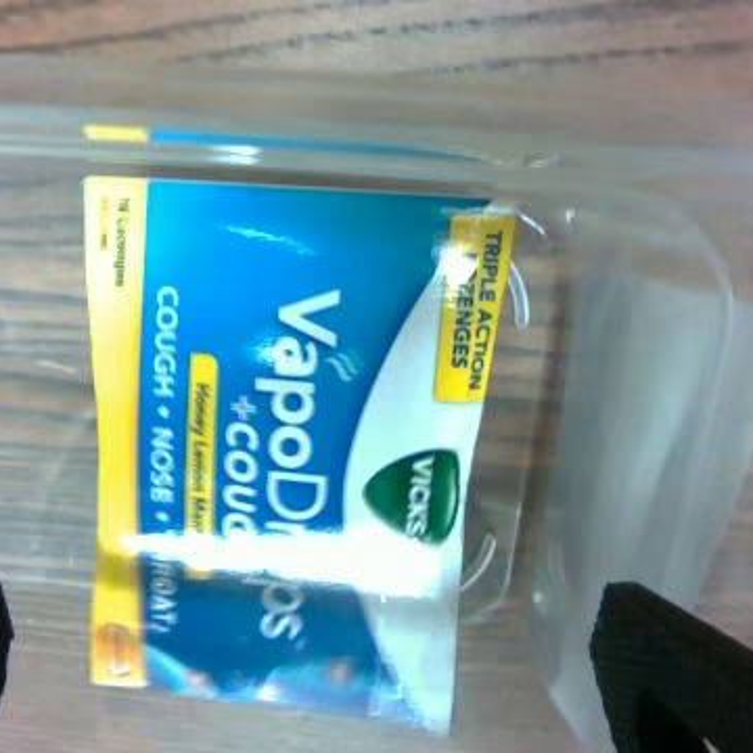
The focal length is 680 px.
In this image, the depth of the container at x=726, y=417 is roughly 16.0 cm.
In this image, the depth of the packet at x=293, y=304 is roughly 12.3 cm.
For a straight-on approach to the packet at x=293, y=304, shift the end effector 0.0 cm to the right and 3.1 cm up.
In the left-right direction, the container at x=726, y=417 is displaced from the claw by 10.3 cm to the right.
